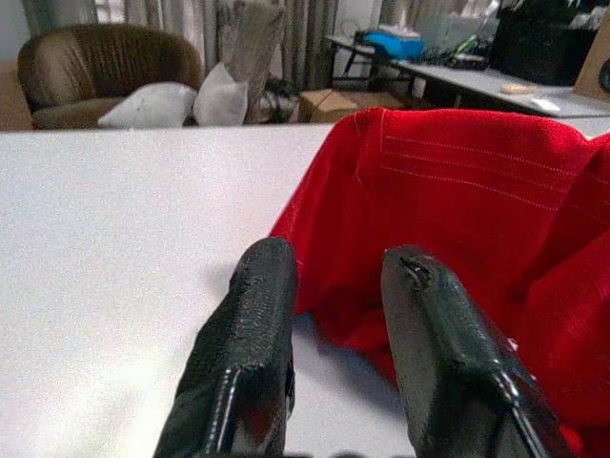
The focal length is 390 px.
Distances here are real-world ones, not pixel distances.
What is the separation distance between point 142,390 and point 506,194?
24.5 centimetres

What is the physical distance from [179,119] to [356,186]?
113.4 cm

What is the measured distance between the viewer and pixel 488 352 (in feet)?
0.20

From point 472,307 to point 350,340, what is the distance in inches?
7.33

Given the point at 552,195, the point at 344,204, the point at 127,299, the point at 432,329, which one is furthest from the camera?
the point at 127,299

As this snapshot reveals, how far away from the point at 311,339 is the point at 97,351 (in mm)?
152

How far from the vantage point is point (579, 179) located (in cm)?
16.4

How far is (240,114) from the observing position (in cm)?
121.3

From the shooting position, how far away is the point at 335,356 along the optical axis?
0.27 m

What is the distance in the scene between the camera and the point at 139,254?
0.36 m

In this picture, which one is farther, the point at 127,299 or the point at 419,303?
the point at 127,299

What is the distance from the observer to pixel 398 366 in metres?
0.09

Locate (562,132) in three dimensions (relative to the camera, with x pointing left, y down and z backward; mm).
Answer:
(-109, -43, -163)

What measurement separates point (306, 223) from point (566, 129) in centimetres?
13.6

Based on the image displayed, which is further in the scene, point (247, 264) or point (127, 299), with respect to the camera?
point (127, 299)

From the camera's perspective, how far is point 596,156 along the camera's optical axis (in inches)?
6.23

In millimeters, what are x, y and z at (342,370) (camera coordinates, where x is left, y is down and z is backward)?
(-24, 93, -261)

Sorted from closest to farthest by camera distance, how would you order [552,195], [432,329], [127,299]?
[432,329]
[552,195]
[127,299]

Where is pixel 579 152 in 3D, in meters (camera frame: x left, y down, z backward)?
(-0.114, -0.034, -0.161)

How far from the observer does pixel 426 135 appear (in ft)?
0.61

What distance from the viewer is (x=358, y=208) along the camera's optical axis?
219 millimetres

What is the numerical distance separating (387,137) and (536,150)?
0.217ft
